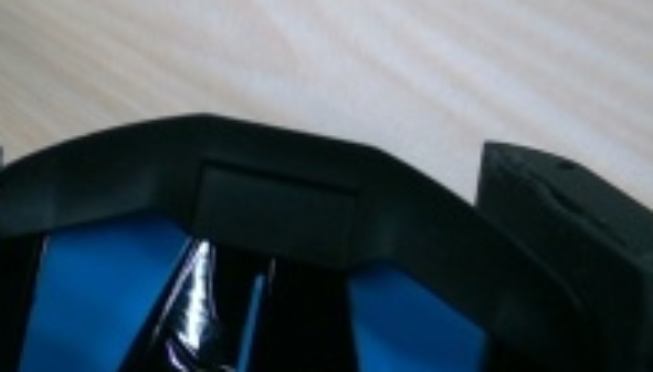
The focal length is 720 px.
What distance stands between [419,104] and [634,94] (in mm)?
49

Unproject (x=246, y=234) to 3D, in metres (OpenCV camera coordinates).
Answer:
(-0.008, 0.005, 0.073)

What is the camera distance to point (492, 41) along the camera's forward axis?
0.619ft

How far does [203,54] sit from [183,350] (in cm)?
12.6

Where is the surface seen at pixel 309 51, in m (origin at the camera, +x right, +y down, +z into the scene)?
(-0.005, -0.034, 0.186)

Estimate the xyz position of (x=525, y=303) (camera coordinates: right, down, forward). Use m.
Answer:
(0.018, 0.011, 0.073)

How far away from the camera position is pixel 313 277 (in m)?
0.074

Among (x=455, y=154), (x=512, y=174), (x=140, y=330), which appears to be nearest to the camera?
(x=140, y=330)

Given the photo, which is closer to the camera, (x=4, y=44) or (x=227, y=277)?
(x=227, y=277)

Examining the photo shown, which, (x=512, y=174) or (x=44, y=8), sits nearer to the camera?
(x=512, y=174)

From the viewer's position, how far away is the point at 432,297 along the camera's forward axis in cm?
7.3

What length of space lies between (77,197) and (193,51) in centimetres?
12.0

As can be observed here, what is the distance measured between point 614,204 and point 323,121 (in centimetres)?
10.1

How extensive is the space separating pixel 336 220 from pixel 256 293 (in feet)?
0.035

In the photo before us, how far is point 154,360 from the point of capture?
0.236ft

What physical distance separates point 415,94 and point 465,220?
0.112 metres

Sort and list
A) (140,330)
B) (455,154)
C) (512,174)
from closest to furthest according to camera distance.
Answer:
(140,330) < (512,174) < (455,154)

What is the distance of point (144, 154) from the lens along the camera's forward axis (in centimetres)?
7.2

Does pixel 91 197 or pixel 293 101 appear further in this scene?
pixel 293 101

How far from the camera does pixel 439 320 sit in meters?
0.073

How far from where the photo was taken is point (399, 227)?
7.3cm

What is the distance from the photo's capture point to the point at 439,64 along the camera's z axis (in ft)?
0.610

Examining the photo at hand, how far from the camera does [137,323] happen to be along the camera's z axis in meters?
0.071
